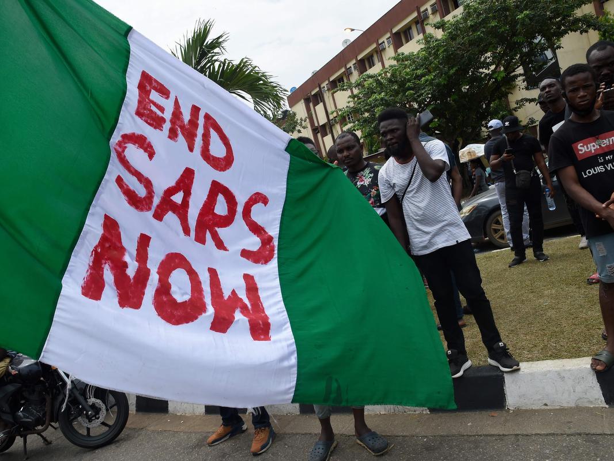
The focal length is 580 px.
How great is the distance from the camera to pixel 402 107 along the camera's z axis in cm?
2272

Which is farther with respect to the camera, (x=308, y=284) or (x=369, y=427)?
(x=369, y=427)

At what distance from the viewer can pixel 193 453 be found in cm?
438

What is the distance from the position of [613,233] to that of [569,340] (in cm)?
91

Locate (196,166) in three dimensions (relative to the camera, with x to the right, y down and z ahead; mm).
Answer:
(-551, -318, 2897)

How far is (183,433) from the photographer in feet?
16.3

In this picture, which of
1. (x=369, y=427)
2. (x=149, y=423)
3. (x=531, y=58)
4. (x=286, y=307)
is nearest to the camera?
(x=286, y=307)

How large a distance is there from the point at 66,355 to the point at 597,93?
354 centimetres

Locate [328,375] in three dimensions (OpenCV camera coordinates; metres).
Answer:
(0.10, 0.68, 2.72)

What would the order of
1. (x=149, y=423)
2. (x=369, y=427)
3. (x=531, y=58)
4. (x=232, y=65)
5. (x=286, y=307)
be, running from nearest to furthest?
(x=286, y=307), (x=369, y=427), (x=149, y=423), (x=232, y=65), (x=531, y=58)

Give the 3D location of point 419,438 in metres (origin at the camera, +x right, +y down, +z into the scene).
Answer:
(0.70, 1.28, 3.62)

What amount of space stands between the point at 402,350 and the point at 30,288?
1.70m

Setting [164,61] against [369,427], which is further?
[369,427]

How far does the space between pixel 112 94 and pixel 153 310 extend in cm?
102

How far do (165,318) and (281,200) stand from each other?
38.5 inches

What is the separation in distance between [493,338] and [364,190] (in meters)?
1.53

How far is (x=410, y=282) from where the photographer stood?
10.1 ft

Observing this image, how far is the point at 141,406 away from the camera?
606 cm

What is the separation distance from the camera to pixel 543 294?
5.23 meters

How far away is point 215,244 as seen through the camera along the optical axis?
2854 millimetres

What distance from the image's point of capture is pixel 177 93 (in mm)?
2919

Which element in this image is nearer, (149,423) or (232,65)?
(149,423)

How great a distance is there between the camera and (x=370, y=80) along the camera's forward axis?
23.5 m
